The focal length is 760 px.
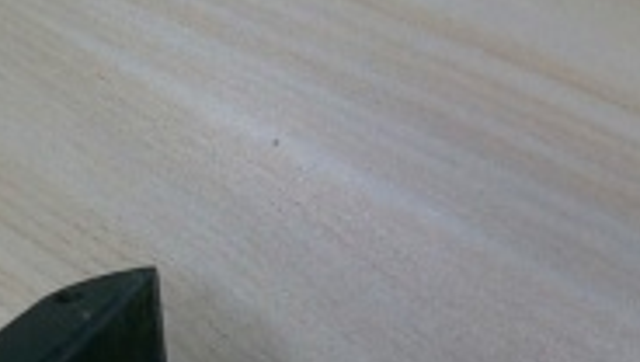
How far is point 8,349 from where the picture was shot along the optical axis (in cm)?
6.9

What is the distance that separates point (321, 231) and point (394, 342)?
0.068 feet

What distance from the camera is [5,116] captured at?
13.3cm

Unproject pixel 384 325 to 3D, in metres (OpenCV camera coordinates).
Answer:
(0.009, 0.020, 0.104)

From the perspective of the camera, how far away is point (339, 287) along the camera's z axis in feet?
0.354

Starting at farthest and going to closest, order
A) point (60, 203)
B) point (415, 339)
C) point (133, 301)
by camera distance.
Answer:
1. point (60, 203)
2. point (415, 339)
3. point (133, 301)

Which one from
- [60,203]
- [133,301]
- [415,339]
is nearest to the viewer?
[133,301]

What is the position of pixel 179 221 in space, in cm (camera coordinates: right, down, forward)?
(-2.0, 0.6, 11.7)

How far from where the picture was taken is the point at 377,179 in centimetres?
11.7

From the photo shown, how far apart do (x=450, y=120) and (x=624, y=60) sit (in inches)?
1.25

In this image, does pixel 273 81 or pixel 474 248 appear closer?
pixel 474 248

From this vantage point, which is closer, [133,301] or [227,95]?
[133,301]

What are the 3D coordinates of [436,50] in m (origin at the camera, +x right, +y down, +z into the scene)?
(0.020, -0.022, 0.129)

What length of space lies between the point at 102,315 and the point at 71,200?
51 mm

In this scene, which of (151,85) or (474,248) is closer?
(474,248)

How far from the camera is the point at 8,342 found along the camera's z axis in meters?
0.071

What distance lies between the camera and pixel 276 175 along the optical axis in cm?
11.9

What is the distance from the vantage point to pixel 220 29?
137 mm

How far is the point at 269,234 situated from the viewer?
0.374ft

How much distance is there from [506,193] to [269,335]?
41mm

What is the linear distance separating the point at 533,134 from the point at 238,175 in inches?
1.84

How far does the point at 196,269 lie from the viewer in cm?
11.3
